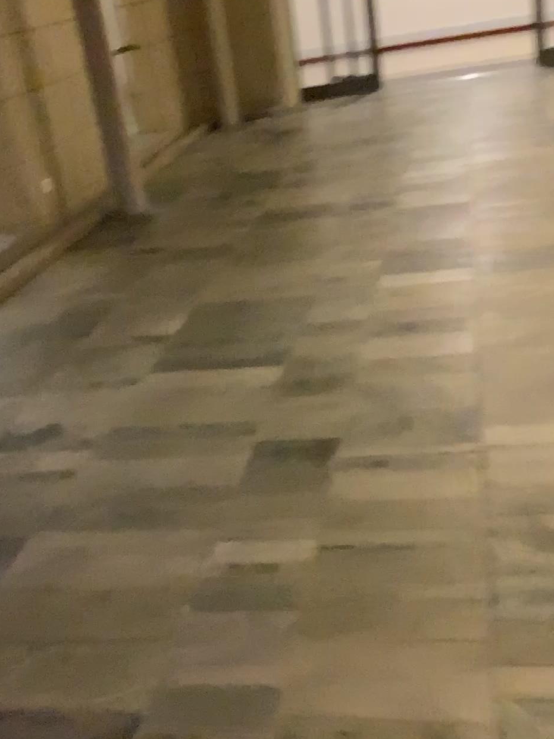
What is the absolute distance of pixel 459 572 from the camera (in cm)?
244

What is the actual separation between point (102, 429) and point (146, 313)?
1.29 m

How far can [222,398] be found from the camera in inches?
144

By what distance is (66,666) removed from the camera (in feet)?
7.54

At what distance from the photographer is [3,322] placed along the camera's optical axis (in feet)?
16.1

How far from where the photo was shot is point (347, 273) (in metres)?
4.89

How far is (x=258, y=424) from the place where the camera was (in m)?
3.40

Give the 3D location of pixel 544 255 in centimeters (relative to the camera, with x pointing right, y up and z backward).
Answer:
(129, 55, -471)

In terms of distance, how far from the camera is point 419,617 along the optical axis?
230 cm

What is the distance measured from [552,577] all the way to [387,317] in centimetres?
200

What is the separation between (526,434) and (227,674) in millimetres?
1355

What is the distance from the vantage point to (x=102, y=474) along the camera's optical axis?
320 cm

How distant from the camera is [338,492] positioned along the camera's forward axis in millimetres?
2896

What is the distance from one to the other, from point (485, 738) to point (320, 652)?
0.45 m

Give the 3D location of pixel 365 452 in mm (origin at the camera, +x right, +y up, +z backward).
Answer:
(286, -268, -3107)

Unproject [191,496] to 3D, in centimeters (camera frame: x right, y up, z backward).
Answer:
(-27, -40, -299)
